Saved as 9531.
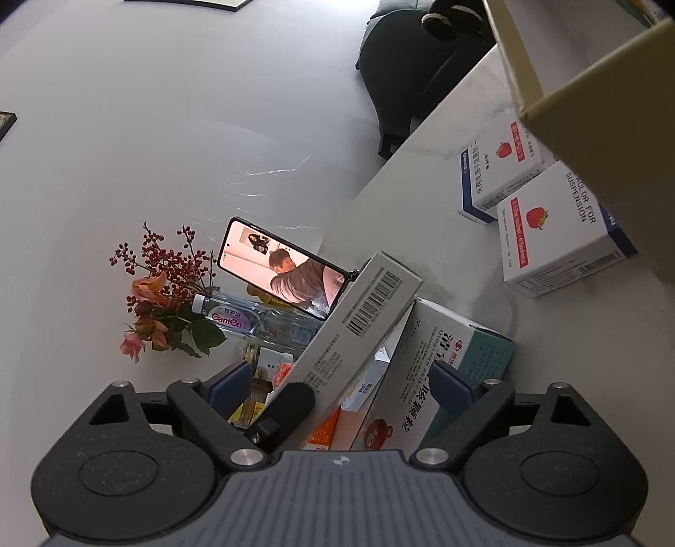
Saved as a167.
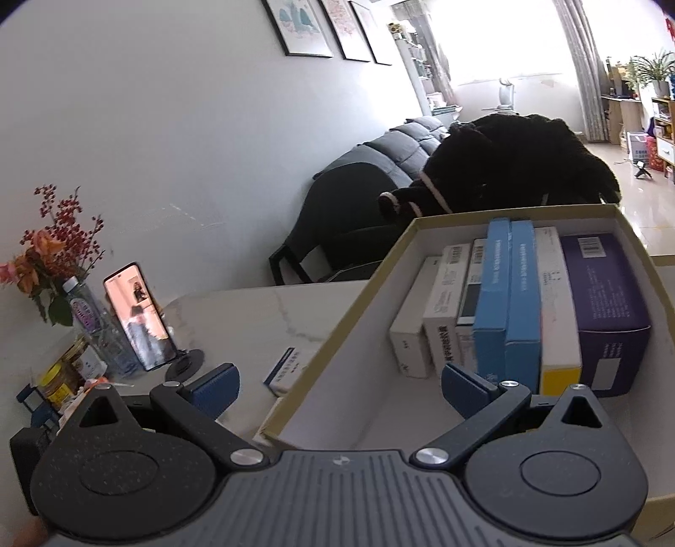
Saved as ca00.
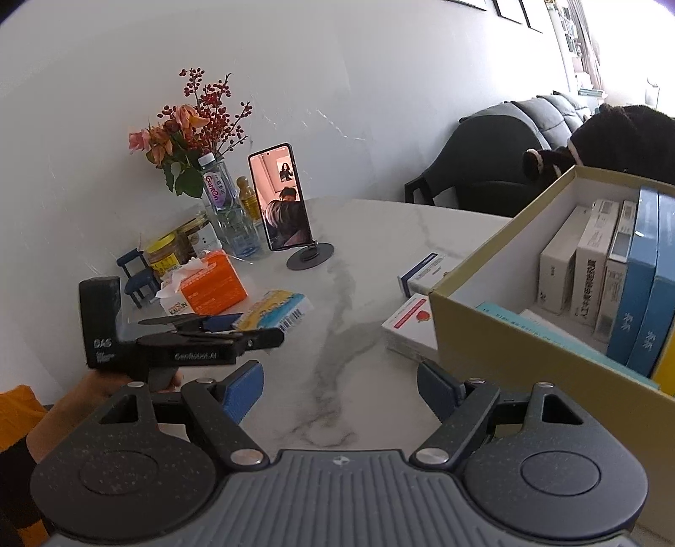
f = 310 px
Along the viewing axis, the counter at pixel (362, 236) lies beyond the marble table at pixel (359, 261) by 0.076 m.
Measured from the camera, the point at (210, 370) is 0.365 m away.
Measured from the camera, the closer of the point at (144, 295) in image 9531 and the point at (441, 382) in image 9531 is the point at (441, 382) in image 9531.
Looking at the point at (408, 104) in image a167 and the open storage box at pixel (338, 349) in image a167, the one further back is the point at (408, 104) in image a167.
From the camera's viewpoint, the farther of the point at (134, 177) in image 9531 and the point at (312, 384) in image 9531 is the point at (134, 177) in image 9531.
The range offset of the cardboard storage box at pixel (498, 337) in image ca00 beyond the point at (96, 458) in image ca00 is 0.098 m.
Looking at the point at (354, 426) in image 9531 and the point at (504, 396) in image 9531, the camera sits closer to the point at (504, 396) in image 9531.
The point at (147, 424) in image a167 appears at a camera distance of 0.073 m.
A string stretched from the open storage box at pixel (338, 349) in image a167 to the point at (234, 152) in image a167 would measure 1.003 m.
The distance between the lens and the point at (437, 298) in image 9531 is 0.267 m.
